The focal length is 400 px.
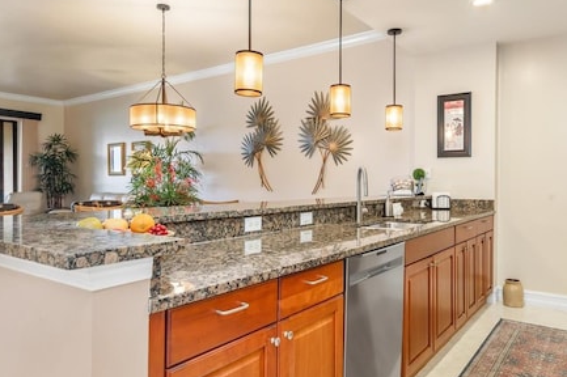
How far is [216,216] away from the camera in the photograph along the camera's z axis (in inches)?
79.2

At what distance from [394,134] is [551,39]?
1.74m

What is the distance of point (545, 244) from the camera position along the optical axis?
12.0ft

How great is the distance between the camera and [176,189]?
374 centimetres

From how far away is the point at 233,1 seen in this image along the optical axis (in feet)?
11.8

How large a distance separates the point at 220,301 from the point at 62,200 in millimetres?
8519

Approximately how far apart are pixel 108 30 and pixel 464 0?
3.65 m

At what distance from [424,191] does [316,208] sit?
200cm

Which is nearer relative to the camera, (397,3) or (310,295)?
(310,295)

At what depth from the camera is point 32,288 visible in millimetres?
1160

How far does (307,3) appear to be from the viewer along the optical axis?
3.58 metres

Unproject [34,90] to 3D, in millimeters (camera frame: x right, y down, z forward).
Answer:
(-4536, -1806, 7784)

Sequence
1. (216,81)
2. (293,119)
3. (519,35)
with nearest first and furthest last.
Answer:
(519,35) → (293,119) → (216,81)

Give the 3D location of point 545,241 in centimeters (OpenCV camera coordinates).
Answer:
(257, 52, 366)

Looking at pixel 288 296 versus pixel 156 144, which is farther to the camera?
pixel 156 144

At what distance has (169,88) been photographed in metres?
6.67

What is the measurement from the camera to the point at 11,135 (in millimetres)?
8371

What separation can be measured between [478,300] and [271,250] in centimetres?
253

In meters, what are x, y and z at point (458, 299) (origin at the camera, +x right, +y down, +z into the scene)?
(1.32, 0.83, 2.88)

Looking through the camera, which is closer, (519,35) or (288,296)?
(288,296)

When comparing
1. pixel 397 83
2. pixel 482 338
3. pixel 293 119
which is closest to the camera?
pixel 482 338

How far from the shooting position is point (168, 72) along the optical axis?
246 inches

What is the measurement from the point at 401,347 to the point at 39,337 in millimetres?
1648
